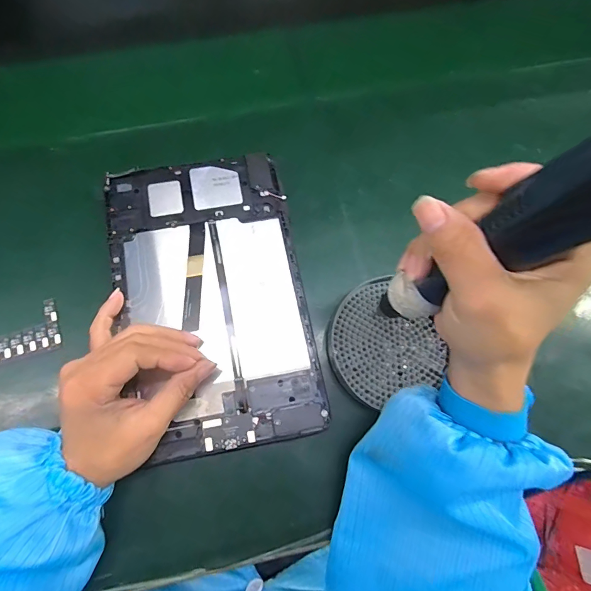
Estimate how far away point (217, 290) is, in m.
0.29
